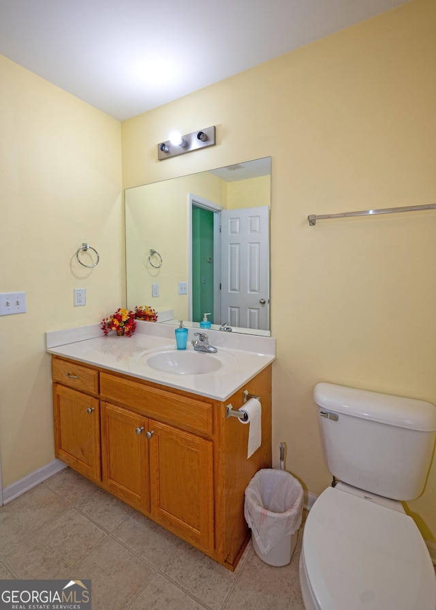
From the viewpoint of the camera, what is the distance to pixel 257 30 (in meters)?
1.31

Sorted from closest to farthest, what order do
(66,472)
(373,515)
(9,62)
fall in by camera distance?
(373,515) → (9,62) → (66,472)

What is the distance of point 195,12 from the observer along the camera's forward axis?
1226mm

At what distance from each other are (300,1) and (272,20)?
0.13 metres

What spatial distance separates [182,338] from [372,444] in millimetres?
1062

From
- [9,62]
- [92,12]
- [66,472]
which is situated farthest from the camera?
[66,472]

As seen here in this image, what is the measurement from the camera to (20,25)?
128 cm

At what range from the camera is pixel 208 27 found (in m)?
1.30

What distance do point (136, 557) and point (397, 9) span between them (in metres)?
2.63

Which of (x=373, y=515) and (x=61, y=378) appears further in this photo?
(x=61, y=378)

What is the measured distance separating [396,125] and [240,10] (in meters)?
0.84

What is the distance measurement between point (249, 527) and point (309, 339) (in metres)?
0.90

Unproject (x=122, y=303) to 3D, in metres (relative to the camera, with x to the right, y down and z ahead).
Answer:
(-0.74, -0.01, 2.18)

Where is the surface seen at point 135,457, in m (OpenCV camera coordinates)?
(-0.40, 0.74, 1.37)

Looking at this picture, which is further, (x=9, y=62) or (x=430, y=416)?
(x=9, y=62)

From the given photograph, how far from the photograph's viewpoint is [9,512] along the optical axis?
4.89 feet

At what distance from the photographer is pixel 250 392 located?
4.29 ft

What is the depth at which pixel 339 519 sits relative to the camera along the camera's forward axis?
3.23 feet

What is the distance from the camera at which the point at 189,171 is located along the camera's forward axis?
5.93ft

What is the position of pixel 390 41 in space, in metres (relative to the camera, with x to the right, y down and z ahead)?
(0.74, -1.13, 1.21)

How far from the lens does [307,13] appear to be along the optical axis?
1.22 metres

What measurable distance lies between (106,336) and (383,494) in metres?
1.79

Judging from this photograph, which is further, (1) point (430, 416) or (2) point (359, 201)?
(2) point (359, 201)
